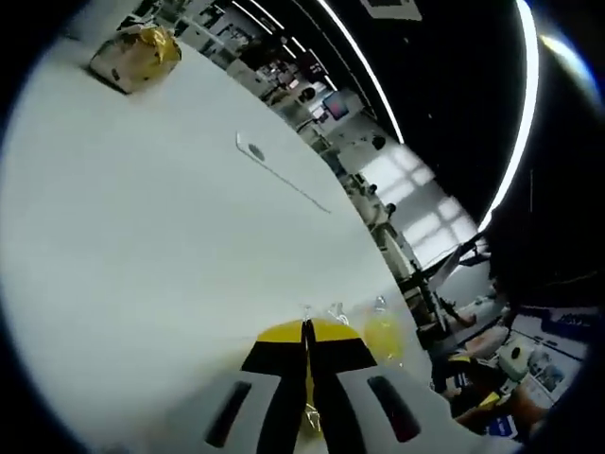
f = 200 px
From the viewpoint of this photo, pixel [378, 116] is 5.52m away.
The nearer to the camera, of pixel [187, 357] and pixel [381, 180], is pixel [187, 357].
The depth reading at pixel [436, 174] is 4.38m.
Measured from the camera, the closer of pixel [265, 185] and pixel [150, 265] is pixel [150, 265].
